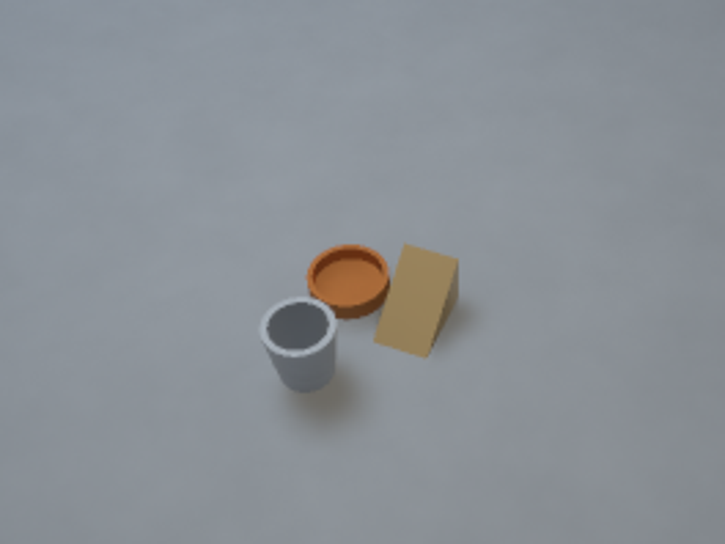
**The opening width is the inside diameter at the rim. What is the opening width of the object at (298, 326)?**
41 mm

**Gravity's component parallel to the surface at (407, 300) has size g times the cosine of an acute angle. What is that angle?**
56 deg

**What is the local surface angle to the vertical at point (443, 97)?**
90 deg

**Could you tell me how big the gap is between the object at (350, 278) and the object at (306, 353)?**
27 mm

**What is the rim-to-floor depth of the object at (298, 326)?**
47 mm

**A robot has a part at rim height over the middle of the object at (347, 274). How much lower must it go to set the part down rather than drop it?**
11 mm

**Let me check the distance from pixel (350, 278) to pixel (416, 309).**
66 mm

